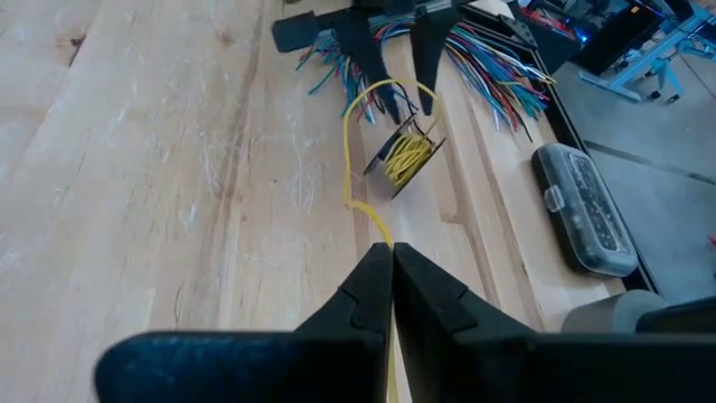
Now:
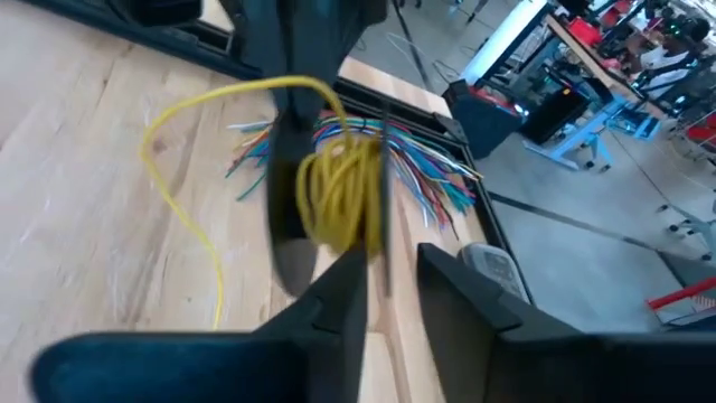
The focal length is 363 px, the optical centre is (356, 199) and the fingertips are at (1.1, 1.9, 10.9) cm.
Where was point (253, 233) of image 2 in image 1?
[328, 125]
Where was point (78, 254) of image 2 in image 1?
[170, 135]
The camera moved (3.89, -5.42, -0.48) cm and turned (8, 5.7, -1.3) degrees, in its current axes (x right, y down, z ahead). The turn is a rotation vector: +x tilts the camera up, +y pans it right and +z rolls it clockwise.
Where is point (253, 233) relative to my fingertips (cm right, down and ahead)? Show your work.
Same point in image 1: (328, 125)
Lens distortion: small
With the camera's turn undone = (328, 125) rotated by (-8, -5.7, 1.3) degrees = (293, 175)
Parallax in y = 175 - 233 = -58 px
Pixels from centre = 175 - 199 = -24 px
Depth = (focal length * move down - pixels from centre * move ahead) / parallax = (363 * (-5.42) - (-24) * (-0.48)) / (-58) = (-1967.46 - 11.52) / (-58) = -1978.98 / (-58) = 34.1 cm
Right of the camera = (x - centre x) * depth / focal length = (253 - 356) * 34.1 / 363 = -9.7 cm
Down from the camera = (y - centre y) * depth / focal length = (233 - 199) * 34.1 / 363 = 3.2 cm
From the fingertips = (right, down, depth) - fingertips = (-9.7, 3.2, 34.1) - (1.1, 1.9, 10.9) = (-10.8, 1.3, 23.2) cm
Is that point where the fingertips would close? no
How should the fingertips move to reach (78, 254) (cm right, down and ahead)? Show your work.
Same point in image 1: (170, 135)
Lens distortion: small
With the camera's turn undone = (170, 135) rotated by (-8, -5.7, 1.3) degrees = (126, 179)
Parallax in y = 179 - 254 = -75 px
Pixels from centre = 179 - 199 = -20 px
Depth = (focal length * move down - pixels from centre * move ahead) / parallax = (363 * (-5.42) - (-20) * (-0.48)) / (-75) = (-1967.46 - 9.6) / (-75) = -1977.06 / (-75) = 26.4 cm
Right of the camera ~ -20.5 cm
Down from the camera ~ 4.1 cm
From the fingertips = (right, down, depth) - fingertips = (-20.5, 4.1, 26.4) - (1.1, 1.9, 10.9) = (-21.6, 2.2, 15.5) cm
Is that point where the fingertips would close? no
